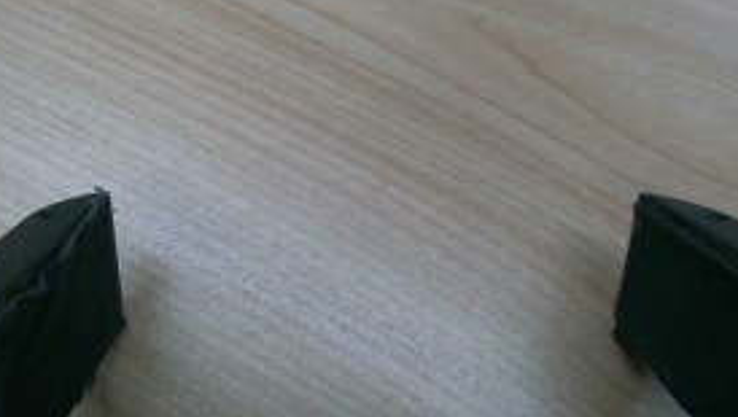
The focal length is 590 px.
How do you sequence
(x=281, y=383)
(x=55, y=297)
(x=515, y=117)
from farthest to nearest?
(x=515, y=117), (x=281, y=383), (x=55, y=297)

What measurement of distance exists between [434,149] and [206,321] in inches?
2.11

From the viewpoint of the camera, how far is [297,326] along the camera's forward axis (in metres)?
0.101

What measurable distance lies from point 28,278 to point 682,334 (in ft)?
0.262

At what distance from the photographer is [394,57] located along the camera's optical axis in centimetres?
12.2

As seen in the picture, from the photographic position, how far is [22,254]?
0.065m

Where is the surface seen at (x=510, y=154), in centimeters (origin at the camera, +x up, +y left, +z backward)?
(1.1, -2.7, -11.6)

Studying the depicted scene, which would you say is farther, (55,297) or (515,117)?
(515,117)

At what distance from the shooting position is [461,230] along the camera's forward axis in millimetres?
110

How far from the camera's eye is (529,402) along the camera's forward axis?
10.0cm

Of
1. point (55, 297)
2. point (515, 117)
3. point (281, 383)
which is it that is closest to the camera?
point (55, 297)

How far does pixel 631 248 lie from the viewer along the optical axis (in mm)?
86

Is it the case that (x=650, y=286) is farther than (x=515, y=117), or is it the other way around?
(x=515, y=117)

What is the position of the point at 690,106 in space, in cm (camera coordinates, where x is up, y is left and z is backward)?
(2.1, -6.5, -12.3)

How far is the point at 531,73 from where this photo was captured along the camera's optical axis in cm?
12.3

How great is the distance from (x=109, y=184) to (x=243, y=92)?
3.2 cm

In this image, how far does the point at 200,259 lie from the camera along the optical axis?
10.4cm

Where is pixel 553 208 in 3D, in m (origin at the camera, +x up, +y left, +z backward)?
(0.000, -0.034, -0.113)

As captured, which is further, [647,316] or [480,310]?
[480,310]

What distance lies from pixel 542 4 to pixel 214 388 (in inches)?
4.08

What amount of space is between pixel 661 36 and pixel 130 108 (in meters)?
0.112

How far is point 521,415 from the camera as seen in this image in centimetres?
10.0

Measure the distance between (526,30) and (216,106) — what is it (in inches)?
2.66
